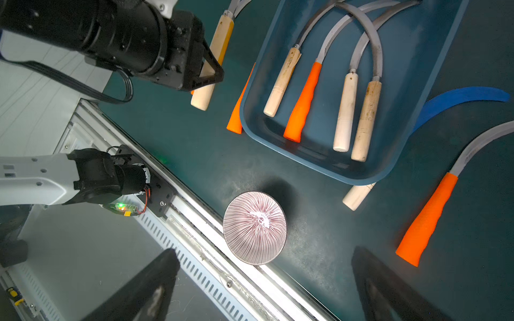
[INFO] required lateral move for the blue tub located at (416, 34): Right
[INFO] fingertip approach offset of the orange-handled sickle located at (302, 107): 273mm
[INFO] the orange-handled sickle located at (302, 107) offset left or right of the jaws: 77mm to the right
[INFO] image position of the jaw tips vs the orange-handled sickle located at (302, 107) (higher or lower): Lower
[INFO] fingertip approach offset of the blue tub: 306mm
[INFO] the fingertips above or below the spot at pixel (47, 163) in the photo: Below
